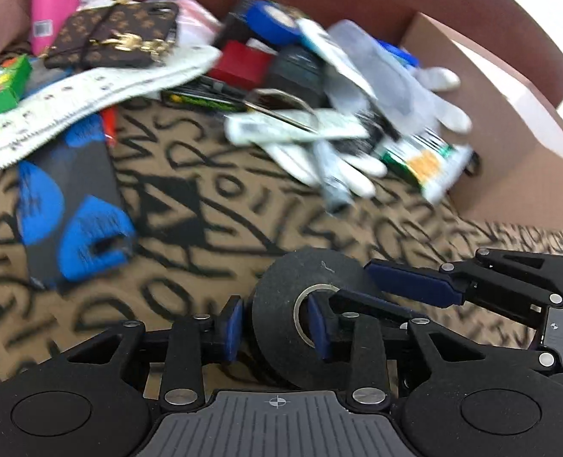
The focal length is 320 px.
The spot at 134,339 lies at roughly 8 cm from the camera.
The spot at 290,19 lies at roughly 28 cm from the camera.
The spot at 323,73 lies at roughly 25 cm from the camera.
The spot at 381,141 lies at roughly 28 cm from the camera.
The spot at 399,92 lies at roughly 25 cm from the camera.
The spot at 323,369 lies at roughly 13 cm from the camera.
